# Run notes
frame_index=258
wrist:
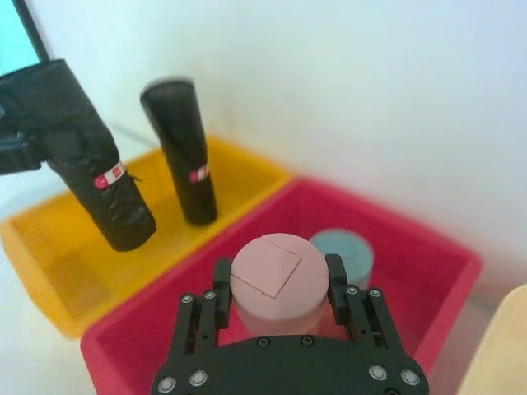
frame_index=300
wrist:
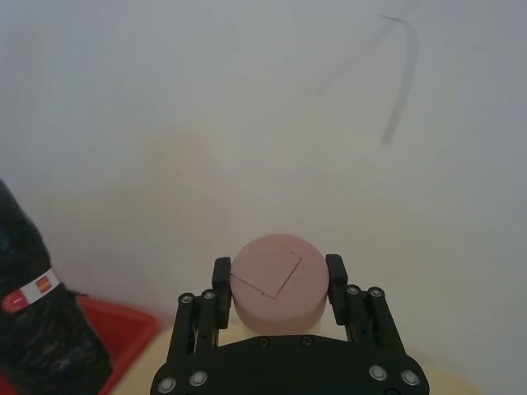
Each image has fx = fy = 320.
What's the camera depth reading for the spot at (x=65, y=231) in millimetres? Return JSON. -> {"answer_mm": 427}
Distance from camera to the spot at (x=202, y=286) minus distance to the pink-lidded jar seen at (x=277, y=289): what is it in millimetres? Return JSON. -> {"answer_mm": 247}
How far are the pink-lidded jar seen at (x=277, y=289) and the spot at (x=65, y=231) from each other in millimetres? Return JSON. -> {"answer_mm": 389}
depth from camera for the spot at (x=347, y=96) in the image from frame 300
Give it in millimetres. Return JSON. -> {"answer_mm": 269}
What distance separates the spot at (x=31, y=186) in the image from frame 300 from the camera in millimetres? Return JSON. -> {"answer_mm": 415}
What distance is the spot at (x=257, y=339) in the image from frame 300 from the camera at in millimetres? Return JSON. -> {"answer_mm": 109}
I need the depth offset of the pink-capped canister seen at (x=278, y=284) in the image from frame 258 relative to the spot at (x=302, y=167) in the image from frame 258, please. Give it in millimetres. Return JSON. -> {"answer_mm": -223}
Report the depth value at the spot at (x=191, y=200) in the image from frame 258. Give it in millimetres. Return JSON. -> {"answer_mm": 364}
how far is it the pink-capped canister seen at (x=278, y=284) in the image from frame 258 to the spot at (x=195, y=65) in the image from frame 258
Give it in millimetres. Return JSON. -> {"answer_mm": 338}
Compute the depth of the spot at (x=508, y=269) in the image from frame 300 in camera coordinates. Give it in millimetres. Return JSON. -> {"answer_mm": 286}
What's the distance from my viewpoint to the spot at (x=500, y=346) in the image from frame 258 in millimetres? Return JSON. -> {"answer_mm": 204}
